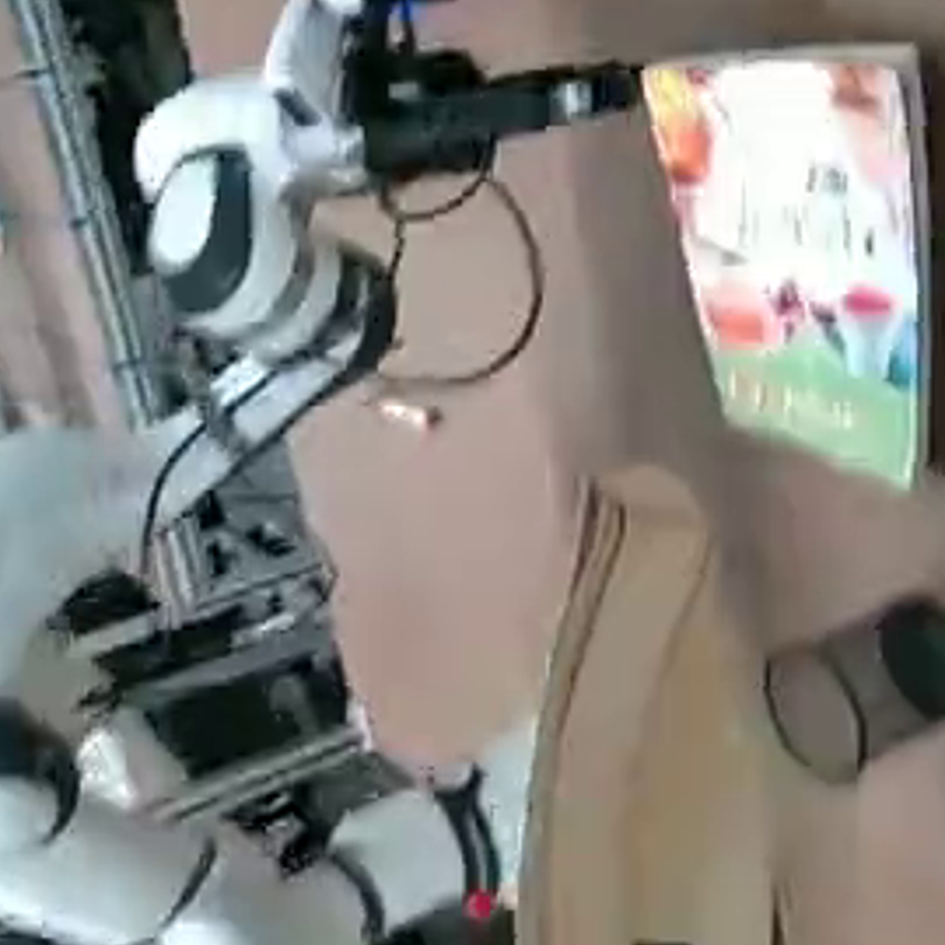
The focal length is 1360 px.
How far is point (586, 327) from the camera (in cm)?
106.3
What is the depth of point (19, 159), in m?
2.439
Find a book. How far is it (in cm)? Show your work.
Position in the image: (792, 159)
Endpoints: (781, 49), (803, 447)
Size in pixels = √((803 - 781)² + (447 - 49)²) = 399 px
True size ≈ 24.3 cm
Distance = focal length · true size / size in pixels = 1360 · 24.3 / 399 = 82.8 cm
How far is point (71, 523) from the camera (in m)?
0.980
